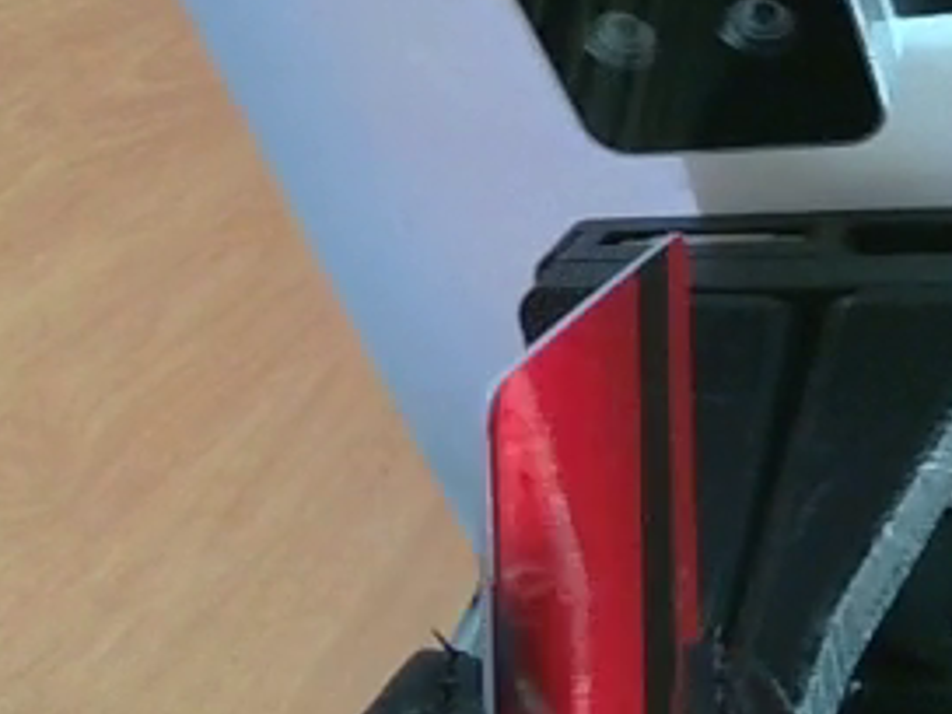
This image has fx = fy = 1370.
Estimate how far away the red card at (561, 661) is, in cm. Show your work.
Actual size ≈ 1.2 cm
Edge pixels: (491, 661), (673, 661)
Size in the image = 673 - 491 = 182 px
Depth = focal length × actual size / size in the image = 1370 × 1.2 / 182 = 9.0 cm
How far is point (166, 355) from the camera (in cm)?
61.9
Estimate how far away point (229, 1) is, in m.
0.766
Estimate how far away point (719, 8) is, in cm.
16.2
